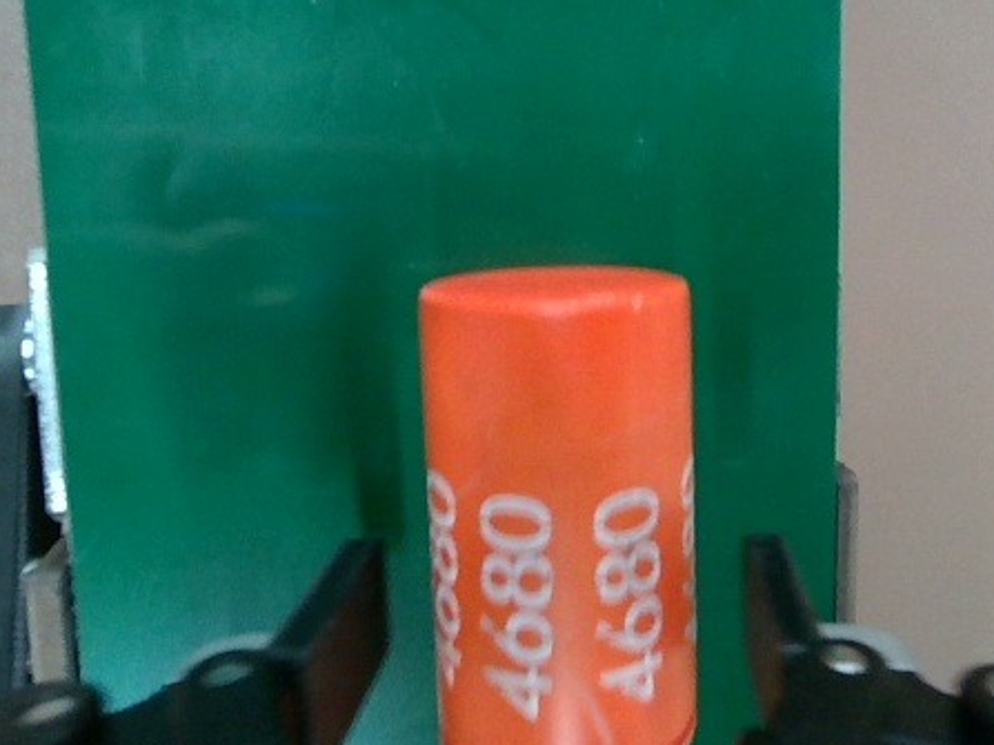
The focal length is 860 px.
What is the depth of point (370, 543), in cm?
15.2
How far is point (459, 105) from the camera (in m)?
0.161
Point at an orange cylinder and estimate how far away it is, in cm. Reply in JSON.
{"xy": [557, 368], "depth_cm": 12.1}
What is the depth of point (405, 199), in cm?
16.0
